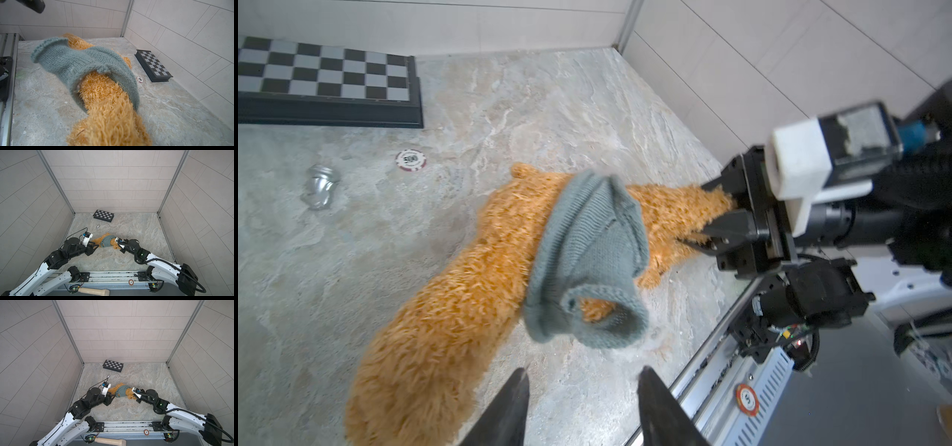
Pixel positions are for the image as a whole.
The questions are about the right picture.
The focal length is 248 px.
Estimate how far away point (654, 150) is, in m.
0.607
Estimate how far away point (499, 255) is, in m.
0.158
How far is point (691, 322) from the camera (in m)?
0.422
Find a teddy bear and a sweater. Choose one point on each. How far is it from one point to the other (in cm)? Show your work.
Teddy bear: at (455, 309), depth: about 13.4 cm
Sweater: at (586, 239), depth: about 15.7 cm
Offset across the image: about 7.9 cm
Depth offset = 15.7 - 13.4 = 2.3 cm
Distance = sqrt(offset across the image^2 + depth offset^2) = sqrt(7.9^2 + 2.3^2) = 8.2 cm
